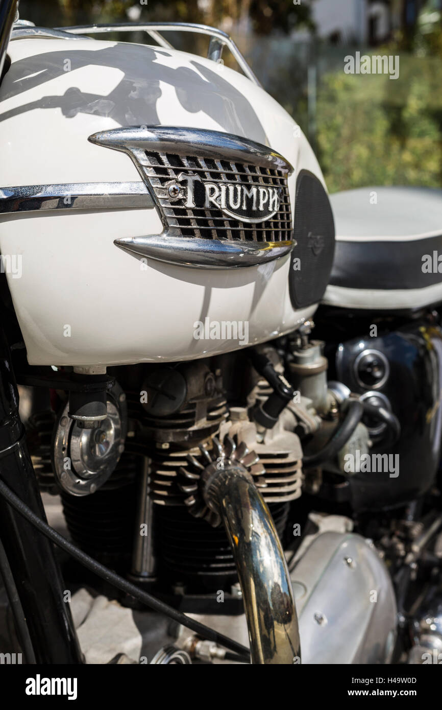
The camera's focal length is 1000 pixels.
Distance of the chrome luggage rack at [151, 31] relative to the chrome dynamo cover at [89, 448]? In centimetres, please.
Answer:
43.6 cm.
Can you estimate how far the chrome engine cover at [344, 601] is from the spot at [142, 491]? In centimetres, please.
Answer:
27.5 cm.
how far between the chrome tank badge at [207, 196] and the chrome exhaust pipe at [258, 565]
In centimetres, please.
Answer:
34.2 cm.
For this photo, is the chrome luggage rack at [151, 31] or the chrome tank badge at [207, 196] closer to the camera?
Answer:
The chrome tank badge.
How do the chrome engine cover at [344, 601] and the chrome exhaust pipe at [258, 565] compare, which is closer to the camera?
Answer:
The chrome exhaust pipe.
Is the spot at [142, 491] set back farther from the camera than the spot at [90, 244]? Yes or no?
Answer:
Yes.
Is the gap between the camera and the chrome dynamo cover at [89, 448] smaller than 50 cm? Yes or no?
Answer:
No.
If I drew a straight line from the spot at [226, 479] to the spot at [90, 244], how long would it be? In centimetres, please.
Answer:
29.7 cm.
